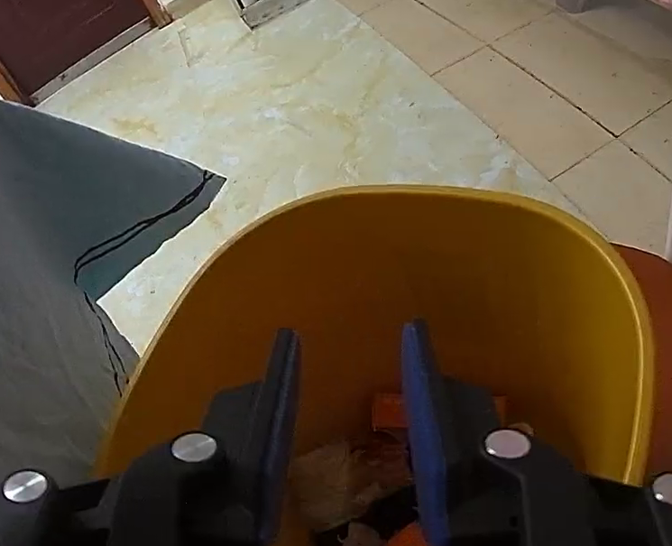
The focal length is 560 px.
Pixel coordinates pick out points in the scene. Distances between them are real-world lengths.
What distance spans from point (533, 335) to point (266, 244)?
14.6cm

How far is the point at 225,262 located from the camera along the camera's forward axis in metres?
0.274

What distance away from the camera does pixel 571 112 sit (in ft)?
3.657

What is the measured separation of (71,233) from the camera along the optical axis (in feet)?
1.256

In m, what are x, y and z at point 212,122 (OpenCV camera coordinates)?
(-0.378, -0.452, 1.611)

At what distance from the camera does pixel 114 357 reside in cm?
33.8

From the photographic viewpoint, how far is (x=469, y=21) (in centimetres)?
144.8

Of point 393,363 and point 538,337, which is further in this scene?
point 393,363

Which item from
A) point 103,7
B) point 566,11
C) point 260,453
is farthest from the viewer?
point 103,7

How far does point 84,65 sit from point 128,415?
2583 mm

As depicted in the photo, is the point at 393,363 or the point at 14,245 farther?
the point at 393,363

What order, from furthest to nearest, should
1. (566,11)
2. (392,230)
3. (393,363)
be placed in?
(566,11), (393,363), (392,230)

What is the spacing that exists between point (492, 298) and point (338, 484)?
17.1 centimetres

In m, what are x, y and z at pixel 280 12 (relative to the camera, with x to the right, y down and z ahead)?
(-0.214, -0.965, 1.896)

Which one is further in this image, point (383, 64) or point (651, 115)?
point (383, 64)

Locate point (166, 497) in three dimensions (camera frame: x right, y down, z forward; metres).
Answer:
(-0.024, 0.032, 0.071)

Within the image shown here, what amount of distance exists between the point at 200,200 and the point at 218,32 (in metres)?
1.845

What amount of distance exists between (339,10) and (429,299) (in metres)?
1.724

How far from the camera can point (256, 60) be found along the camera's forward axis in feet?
5.726

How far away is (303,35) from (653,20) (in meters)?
1.117

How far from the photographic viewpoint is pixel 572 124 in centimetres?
109.3

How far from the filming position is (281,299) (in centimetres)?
30.3

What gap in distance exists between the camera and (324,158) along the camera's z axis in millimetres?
1323
